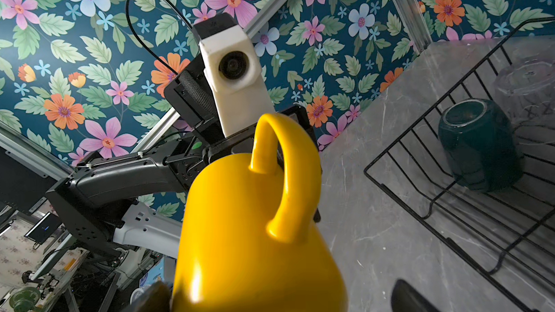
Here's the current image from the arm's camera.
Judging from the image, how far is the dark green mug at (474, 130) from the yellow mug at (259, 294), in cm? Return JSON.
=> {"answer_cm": 33.6}
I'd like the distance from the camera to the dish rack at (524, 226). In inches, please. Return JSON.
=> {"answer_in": 11.7}
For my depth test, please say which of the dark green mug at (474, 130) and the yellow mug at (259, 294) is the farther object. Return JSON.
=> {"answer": "dark green mug"}
